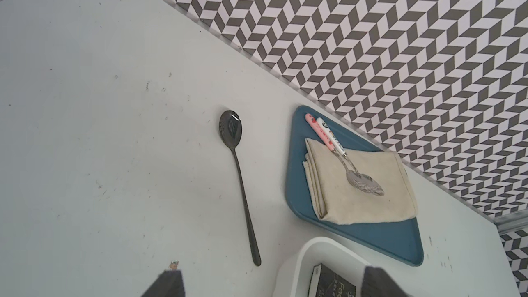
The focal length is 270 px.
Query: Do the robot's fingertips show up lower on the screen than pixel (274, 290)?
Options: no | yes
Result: no
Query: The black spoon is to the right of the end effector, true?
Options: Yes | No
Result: No
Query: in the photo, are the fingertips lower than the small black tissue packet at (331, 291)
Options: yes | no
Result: no
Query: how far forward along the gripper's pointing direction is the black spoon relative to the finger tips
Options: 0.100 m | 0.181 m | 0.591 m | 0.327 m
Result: 0.327 m
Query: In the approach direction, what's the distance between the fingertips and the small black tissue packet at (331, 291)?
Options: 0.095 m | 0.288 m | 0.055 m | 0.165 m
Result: 0.165 m
